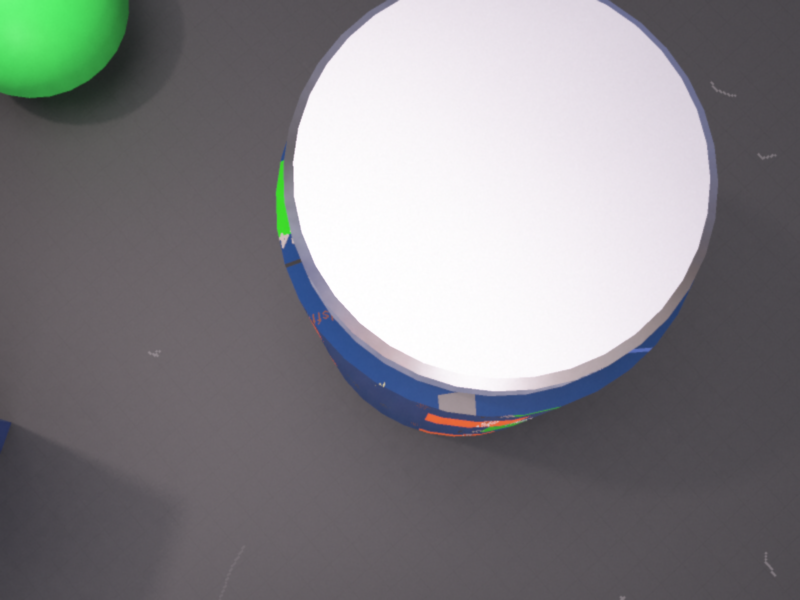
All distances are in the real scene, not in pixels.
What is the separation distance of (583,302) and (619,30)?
50 mm

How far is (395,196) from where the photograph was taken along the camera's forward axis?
0.579 ft

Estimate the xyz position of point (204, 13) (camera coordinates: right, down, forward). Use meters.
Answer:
(-0.061, -0.090, 0.320)

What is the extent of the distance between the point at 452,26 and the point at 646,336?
64 millimetres

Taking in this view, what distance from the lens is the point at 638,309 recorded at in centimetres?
17.3

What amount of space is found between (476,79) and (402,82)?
0.013m

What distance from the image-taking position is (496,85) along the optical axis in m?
0.180

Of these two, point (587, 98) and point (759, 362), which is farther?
point (759, 362)

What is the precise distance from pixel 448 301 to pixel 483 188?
0.82 inches

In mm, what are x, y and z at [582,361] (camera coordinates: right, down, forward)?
(31, 10, 172)

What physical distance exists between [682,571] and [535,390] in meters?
0.143

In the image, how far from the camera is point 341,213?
0.176 m

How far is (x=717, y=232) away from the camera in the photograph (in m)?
0.309

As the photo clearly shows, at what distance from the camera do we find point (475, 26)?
0.182m

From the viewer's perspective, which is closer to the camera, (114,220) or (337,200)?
(337,200)

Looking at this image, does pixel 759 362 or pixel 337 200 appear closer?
pixel 337 200

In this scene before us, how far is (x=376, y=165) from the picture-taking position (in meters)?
0.177

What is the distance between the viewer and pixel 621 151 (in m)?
0.178

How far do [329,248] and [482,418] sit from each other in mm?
47

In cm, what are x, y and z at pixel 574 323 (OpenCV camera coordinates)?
(2.9, 0.4, 17.3)

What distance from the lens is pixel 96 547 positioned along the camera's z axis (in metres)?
0.293
